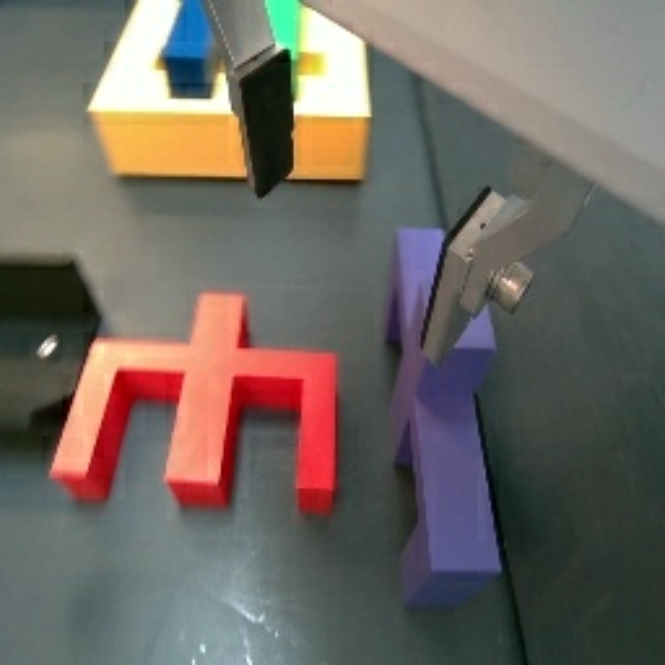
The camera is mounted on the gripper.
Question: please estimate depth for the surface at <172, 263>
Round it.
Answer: 33 cm

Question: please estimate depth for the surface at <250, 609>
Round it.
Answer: 22 cm

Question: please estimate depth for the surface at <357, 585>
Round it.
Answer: 23 cm

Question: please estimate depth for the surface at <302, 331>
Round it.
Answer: 30 cm

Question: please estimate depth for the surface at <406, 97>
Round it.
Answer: 45 cm

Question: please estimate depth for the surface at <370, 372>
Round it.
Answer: 29 cm

